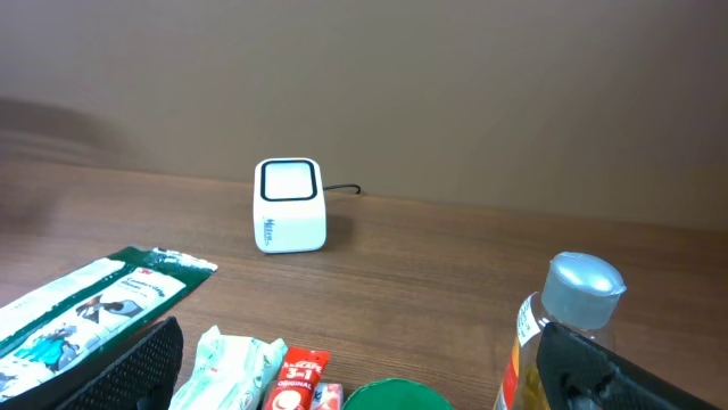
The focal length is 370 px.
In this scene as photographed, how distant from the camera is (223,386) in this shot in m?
0.249

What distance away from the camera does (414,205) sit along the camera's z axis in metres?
0.612

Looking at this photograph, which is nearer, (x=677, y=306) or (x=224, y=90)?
(x=677, y=306)

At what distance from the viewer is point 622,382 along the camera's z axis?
0.066 metres

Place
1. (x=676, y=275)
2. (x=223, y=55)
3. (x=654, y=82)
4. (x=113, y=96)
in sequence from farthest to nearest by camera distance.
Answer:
(x=113, y=96)
(x=223, y=55)
(x=654, y=82)
(x=676, y=275)

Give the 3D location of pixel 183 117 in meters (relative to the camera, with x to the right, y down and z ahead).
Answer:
(-0.310, -0.151, 0.644)

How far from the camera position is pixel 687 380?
0.313 m

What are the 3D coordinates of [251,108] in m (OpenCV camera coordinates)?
(-0.180, -0.159, 0.613)

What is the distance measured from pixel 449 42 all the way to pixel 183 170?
516 mm

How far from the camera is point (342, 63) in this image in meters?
0.554

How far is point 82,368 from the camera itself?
0.067 meters

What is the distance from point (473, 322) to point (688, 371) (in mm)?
184

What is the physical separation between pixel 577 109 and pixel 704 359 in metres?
0.335

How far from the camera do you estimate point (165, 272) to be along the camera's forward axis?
406mm

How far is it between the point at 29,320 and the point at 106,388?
36.8 cm

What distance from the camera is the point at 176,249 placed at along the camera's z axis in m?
0.467

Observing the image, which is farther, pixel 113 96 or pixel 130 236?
pixel 113 96

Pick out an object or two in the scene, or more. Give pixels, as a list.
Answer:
- bottle (529, 361)
